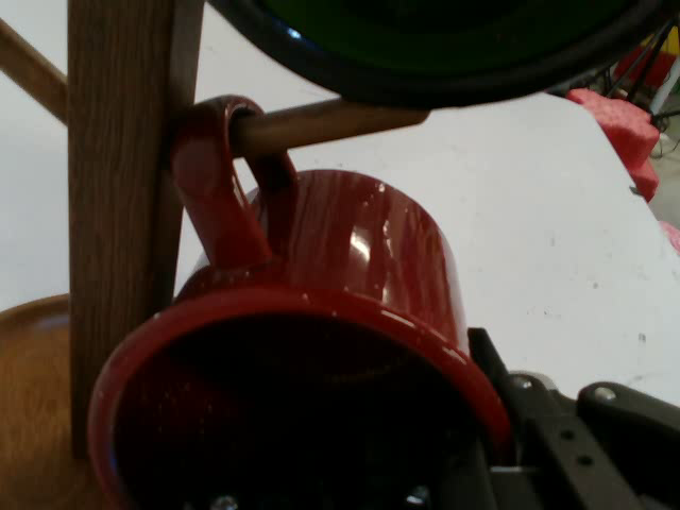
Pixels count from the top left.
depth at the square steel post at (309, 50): not visible
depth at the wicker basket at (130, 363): not in the image
